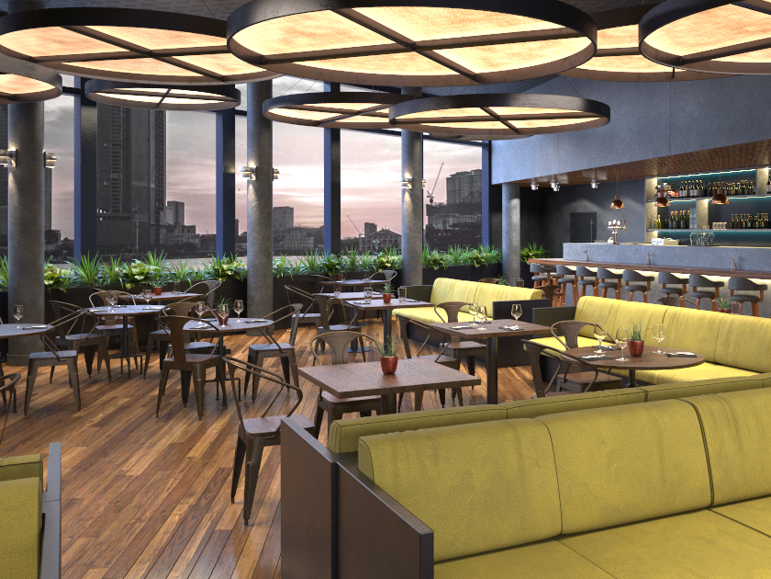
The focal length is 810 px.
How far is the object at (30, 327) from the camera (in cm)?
753.2
